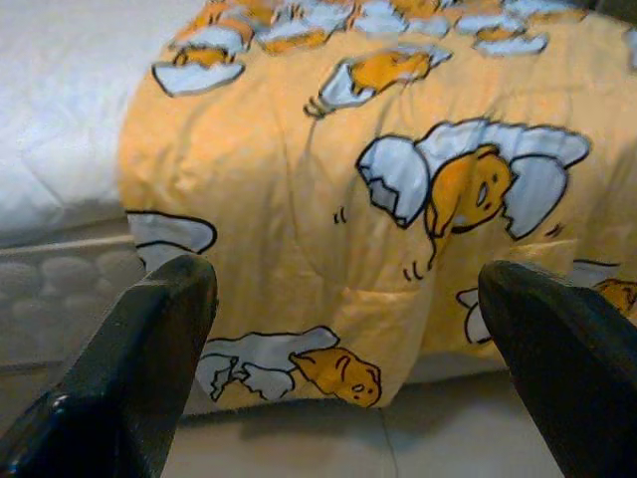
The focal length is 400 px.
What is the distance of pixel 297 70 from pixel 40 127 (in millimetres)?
369

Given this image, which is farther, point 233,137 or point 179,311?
point 233,137

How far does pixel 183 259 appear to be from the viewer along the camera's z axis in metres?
0.10

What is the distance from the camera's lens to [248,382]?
2.161 feet

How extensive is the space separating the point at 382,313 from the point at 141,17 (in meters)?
0.89

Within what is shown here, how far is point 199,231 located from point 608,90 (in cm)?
60.3

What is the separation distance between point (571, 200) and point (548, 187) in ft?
0.14

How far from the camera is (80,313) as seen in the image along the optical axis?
56.8 cm

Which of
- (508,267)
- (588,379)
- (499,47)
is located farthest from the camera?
(499,47)

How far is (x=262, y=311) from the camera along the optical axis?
1.884ft

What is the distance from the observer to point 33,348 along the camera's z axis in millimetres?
595

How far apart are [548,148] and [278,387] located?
1.775 feet

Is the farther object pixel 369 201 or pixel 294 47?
pixel 294 47

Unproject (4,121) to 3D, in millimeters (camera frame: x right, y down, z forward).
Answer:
(-444, -159, 567)

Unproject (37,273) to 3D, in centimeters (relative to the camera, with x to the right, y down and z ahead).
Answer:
(-36.4, 5.0, 51.9)

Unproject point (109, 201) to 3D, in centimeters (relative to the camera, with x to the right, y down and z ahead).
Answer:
(-25.7, -4.1, 49.4)

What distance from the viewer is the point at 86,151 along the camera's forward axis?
0.51 metres

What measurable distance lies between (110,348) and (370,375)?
59.8cm

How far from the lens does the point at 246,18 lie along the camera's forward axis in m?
0.83

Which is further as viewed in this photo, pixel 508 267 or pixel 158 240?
pixel 158 240

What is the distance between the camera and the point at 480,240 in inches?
21.89

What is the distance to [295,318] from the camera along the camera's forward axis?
586 mm

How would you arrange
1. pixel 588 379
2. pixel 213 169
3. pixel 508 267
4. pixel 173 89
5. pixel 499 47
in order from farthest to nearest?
1. pixel 499 47
2. pixel 173 89
3. pixel 213 169
4. pixel 508 267
5. pixel 588 379
